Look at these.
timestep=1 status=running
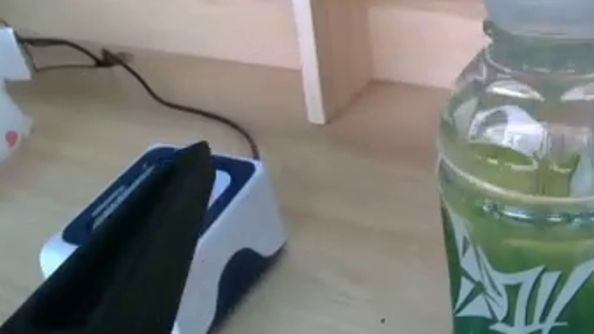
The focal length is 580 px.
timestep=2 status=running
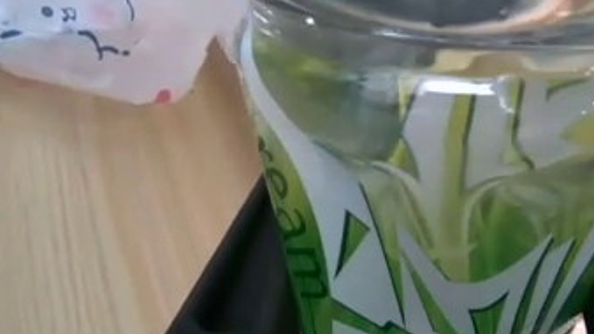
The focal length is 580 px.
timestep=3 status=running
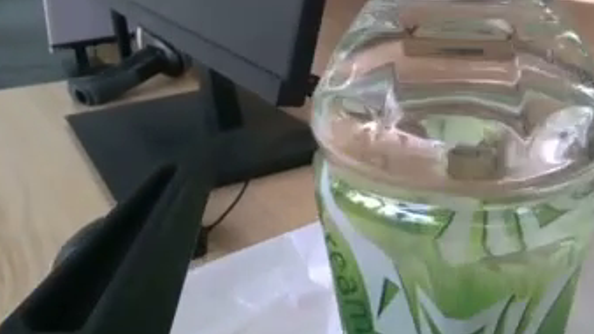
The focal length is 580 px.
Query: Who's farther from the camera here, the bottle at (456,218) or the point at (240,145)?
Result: point at (240,145)
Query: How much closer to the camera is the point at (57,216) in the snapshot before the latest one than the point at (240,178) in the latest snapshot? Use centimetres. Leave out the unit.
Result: 20
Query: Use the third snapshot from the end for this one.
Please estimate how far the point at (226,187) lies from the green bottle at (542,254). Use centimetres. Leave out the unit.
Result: 23
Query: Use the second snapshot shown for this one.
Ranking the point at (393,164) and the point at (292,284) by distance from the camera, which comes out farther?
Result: point at (292,284)
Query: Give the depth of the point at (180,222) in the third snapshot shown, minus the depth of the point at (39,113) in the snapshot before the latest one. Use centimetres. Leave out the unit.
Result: -20
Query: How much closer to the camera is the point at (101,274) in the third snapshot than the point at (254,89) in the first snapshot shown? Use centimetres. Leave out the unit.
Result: 53
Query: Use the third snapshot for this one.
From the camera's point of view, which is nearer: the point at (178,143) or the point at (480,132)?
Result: point at (480,132)
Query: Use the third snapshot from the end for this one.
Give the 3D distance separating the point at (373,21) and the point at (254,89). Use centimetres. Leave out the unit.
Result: 14
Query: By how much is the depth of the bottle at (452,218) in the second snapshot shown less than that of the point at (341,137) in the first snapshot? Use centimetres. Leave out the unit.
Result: 44
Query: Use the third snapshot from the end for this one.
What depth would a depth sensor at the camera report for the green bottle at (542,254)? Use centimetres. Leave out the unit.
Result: 15
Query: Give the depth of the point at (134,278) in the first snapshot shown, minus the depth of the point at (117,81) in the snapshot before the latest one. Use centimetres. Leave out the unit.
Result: -23
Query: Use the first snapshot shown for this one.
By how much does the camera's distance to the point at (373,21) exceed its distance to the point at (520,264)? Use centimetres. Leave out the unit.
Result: 41
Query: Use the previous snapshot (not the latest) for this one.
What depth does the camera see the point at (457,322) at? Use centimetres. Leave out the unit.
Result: 8
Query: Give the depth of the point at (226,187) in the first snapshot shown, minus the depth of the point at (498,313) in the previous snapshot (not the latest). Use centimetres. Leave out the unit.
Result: 27
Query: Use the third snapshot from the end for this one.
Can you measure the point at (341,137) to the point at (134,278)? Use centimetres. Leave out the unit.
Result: 43
